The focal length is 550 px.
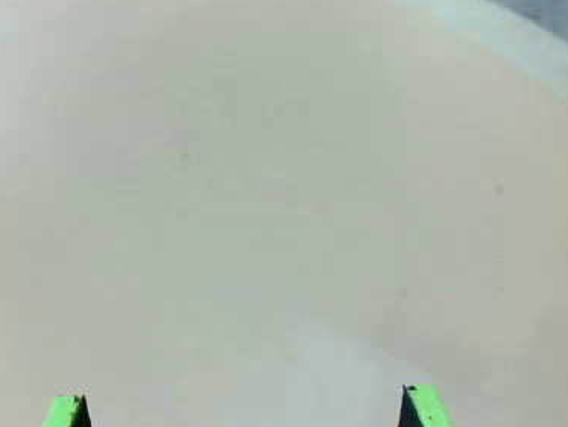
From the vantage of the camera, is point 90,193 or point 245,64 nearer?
point 90,193

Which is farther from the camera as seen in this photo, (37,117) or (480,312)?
(37,117)

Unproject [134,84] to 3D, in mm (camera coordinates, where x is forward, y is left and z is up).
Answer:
(410, 113, 101)

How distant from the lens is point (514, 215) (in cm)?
30.1

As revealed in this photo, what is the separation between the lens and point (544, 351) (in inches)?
10.13

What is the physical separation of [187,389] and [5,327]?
13.3 centimetres

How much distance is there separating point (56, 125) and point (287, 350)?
25.8 centimetres

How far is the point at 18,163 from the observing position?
0.39 metres

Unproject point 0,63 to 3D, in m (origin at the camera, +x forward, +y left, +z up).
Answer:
(0.469, 0.265, 0.150)

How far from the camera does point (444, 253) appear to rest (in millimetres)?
296

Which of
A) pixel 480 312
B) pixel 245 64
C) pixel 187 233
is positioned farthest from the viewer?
pixel 245 64

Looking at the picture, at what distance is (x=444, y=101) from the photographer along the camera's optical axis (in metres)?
0.35

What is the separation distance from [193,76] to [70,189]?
123 mm

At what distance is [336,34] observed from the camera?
1.315ft

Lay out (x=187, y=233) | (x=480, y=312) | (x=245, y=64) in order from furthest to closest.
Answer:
1. (x=245, y=64)
2. (x=187, y=233)
3. (x=480, y=312)

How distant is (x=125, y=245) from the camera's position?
0.33 m

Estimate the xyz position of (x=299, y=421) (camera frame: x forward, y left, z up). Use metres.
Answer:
(0.260, -0.009, -0.102)

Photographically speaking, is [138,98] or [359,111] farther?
[138,98]

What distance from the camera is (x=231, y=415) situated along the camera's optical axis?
266mm

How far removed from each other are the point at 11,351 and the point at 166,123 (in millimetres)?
187

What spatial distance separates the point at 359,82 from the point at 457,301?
16.7cm

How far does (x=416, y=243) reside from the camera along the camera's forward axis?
0.988 feet

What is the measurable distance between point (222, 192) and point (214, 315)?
8.1 centimetres
